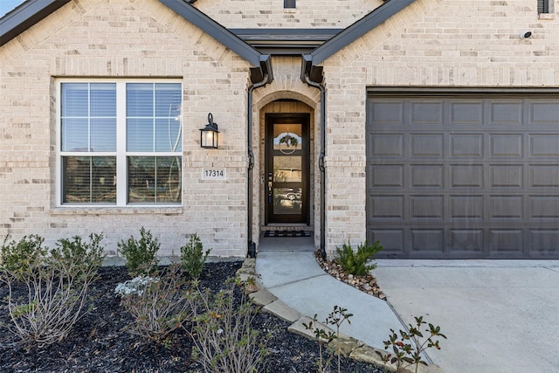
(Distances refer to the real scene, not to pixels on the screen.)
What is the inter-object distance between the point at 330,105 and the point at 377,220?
2.16 meters

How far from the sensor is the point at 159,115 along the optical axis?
4.81 meters

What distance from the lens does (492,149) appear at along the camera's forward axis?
16.1ft

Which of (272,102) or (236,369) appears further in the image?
(272,102)

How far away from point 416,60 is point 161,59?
168 inches

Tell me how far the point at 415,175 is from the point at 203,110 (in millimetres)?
3830

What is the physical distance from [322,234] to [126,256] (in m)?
3.16

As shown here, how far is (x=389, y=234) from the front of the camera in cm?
491

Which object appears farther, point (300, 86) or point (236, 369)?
point (300, 86)

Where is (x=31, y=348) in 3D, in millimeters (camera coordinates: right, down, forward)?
(-2060, 1344, 2316)

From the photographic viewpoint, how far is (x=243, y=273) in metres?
3.86

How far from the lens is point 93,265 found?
3.28 m

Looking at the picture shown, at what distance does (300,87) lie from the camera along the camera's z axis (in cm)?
519

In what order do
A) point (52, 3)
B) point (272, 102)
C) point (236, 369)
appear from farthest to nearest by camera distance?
point (272, 102), point (52, 3), point (236, 369)

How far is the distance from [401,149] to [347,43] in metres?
2.02

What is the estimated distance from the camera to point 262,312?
2.97 m

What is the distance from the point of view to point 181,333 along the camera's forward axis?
2557 millimetres

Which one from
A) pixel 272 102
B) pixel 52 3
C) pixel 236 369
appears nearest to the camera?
pixel 236 369

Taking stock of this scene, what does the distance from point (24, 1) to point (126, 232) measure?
395cm

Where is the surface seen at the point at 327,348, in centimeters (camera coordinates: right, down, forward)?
(40, 136, 234)

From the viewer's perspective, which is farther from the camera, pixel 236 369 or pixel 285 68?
pixel 285 68

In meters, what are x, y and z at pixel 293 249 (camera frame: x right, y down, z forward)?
(0.27, 1.18, 5.22)

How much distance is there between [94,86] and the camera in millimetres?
4766
